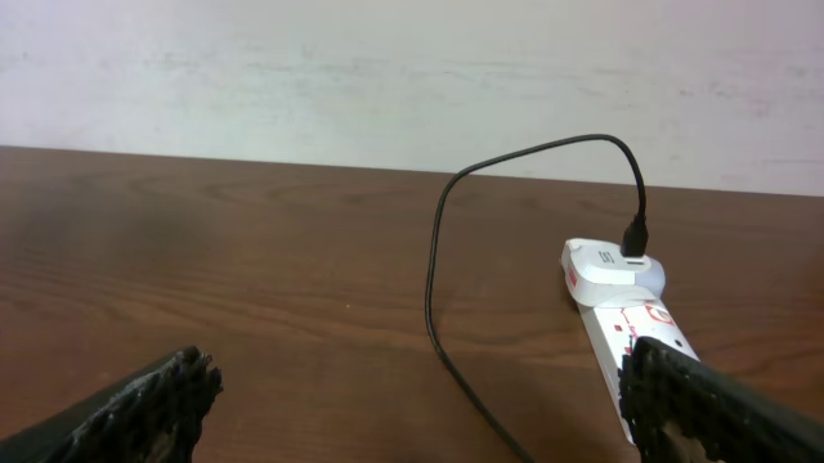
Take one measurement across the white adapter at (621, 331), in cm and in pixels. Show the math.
Actual span ≈ 6.8 cm
Edges: (592, 343), (669, 313)
Span in pixels = √((669 − 592)² + (343 − 313)²) = 83 px
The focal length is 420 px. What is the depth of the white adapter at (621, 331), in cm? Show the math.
Depth = focal length × actual span ÷ span in pixels = 420 × 6.8 ÷ 83 = 34.4 cm
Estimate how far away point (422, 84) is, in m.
0.56
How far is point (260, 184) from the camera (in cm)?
58.6
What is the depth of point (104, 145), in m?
0.66
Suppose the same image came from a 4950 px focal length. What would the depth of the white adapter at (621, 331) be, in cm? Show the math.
Depth = focal length × actual span ÷ span in pixels = 4950 × 6.8 ÷ 83 = 405.5 cm
